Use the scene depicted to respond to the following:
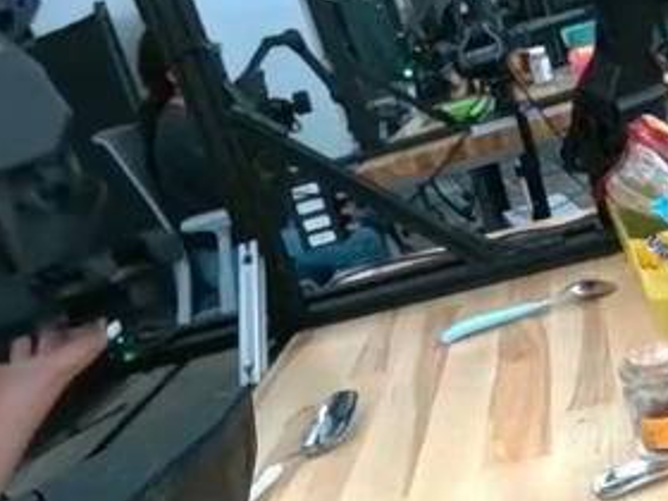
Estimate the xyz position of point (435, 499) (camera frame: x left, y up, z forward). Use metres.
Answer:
(-0.060, -0.147, 0.444)

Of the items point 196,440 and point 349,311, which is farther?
point 349,311

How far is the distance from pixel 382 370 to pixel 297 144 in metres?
0.278

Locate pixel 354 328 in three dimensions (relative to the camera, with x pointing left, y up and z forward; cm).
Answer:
(-2.3, -7.9, 78.5)

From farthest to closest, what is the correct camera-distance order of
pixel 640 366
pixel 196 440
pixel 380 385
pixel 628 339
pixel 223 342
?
pixel 223 342
pixel 380 385
pixel 628 339
pixel 640 366
pixel 196 440

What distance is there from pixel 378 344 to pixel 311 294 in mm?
158

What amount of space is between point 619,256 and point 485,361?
0.208 metres

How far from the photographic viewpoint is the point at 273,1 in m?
3.734

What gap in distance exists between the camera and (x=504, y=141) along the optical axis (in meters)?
1.731

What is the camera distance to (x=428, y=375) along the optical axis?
0.612 metres

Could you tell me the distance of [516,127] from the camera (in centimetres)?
170.9

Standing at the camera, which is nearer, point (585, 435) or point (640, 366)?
point (640, 366)

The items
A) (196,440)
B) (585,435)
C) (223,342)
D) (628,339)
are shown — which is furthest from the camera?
(223,342)

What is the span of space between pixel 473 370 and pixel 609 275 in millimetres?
176

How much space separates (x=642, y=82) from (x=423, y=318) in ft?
0.963

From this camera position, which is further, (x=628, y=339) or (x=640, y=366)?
(x=628, y=339)

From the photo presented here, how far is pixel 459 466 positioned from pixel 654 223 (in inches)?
10.02

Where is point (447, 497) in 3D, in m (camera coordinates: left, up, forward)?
(-0.067, -0.145, 0.441)

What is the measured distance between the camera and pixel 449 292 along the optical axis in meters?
0.777

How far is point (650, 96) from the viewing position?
0.642 meters

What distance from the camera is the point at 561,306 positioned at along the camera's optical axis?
647 millimetres

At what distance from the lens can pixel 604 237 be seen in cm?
72.6

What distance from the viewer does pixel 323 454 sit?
0.549m
